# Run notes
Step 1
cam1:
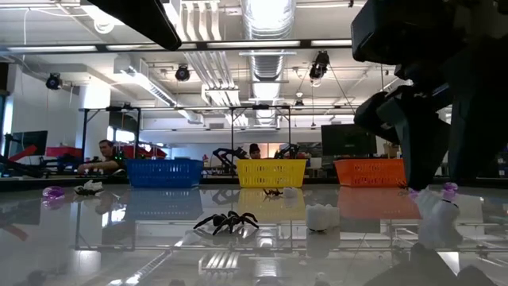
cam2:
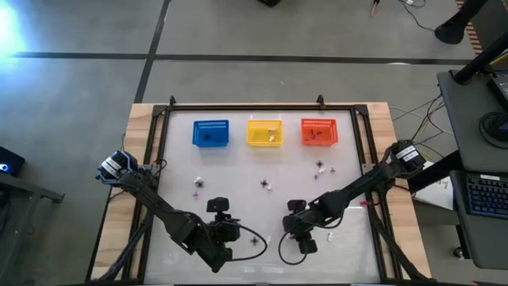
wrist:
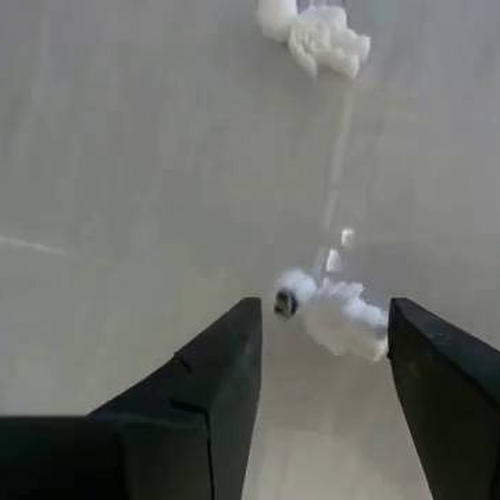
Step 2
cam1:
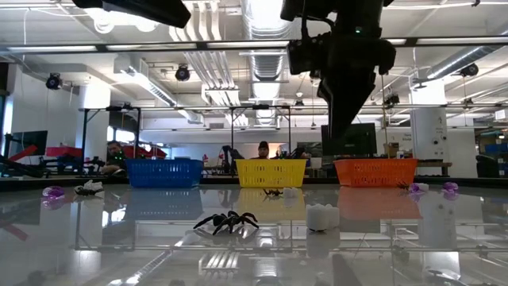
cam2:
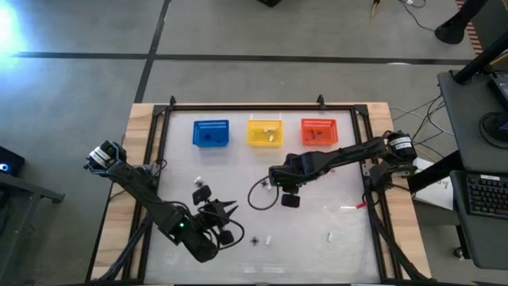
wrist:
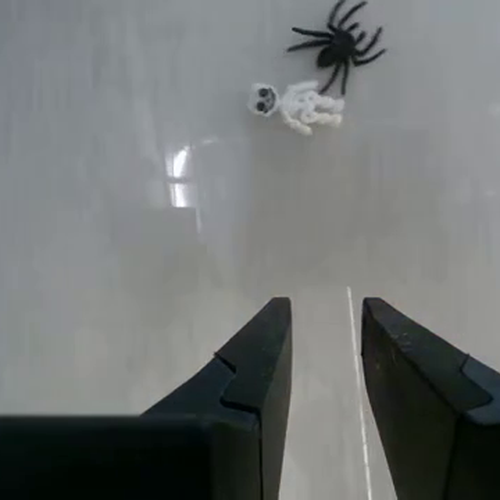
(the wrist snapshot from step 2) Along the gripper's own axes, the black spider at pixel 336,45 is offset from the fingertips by 0.5 centimeters right, 6.8 centimeters up and 8.7 centimeters forward.
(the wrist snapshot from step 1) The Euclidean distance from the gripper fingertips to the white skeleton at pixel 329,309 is 1.1 centimeters.
